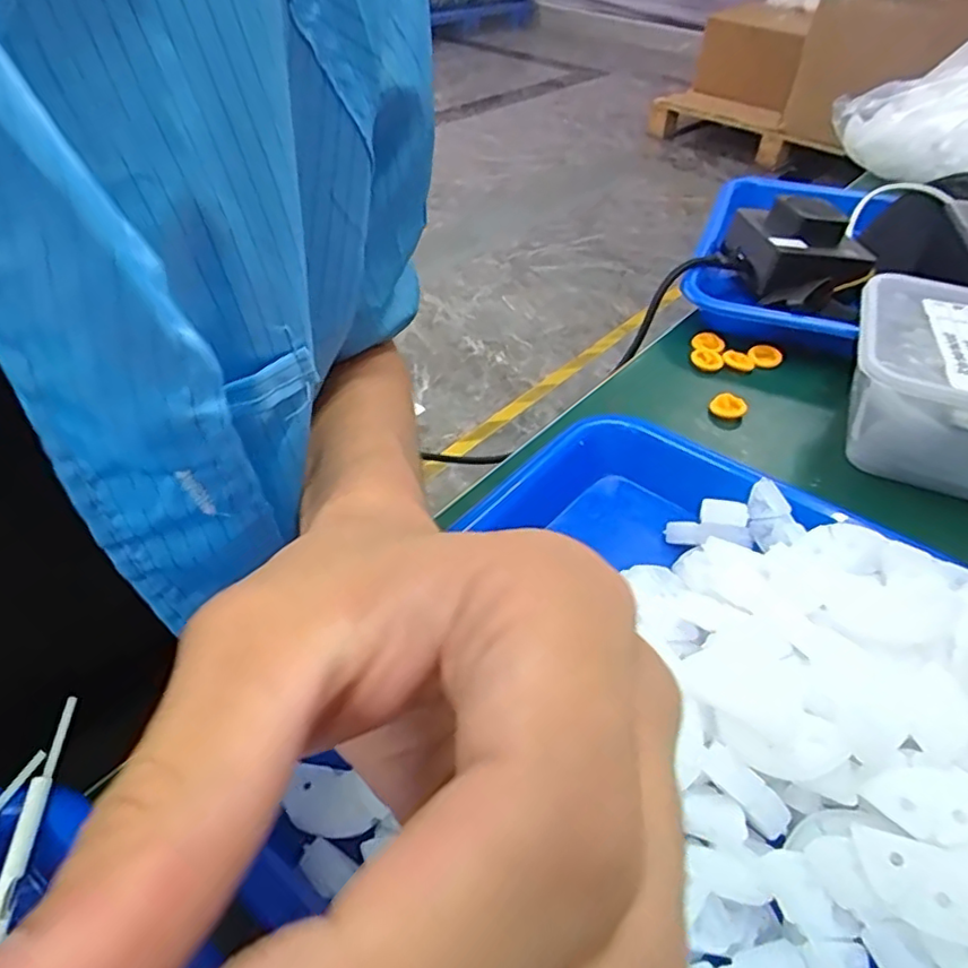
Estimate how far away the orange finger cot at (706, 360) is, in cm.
41.8
